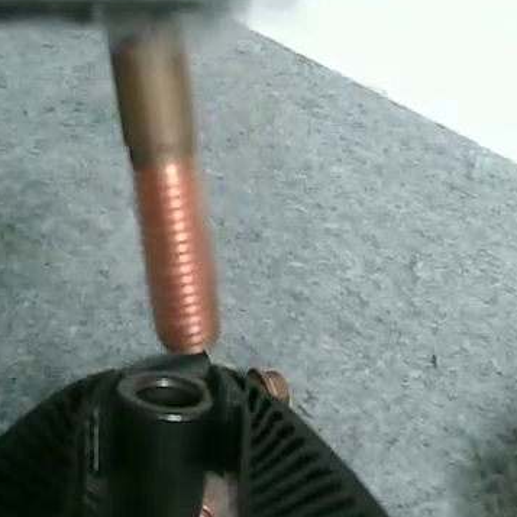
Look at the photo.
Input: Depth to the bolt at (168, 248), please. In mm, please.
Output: Along the camera's viewing axis, the bolt at (168, 248) is 94mm out.
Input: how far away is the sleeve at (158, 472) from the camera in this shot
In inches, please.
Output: From the viewpoint of this photo, the sleeve at (158, 472) is 4.2in away.
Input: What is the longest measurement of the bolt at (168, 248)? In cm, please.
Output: The physical length of the bolt at (168, 248) comes to roughly 4.8cm.
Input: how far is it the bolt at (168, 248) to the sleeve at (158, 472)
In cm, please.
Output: From the bolt at (168, 248) to the sleeve at (158, 472) it is 3.8cm.
